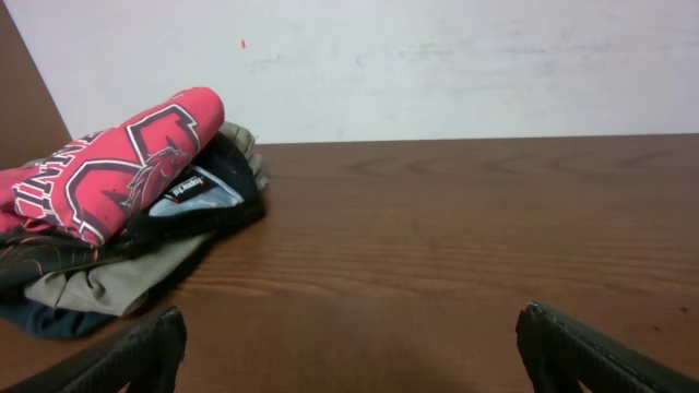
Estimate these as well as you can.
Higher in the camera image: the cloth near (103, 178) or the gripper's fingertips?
the cloth near (103, 178)
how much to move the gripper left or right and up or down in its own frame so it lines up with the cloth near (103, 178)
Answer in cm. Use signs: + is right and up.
[-20.2, -4.0]
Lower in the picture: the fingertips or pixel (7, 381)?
pixel (7, 381)
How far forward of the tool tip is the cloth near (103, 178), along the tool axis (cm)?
19.1
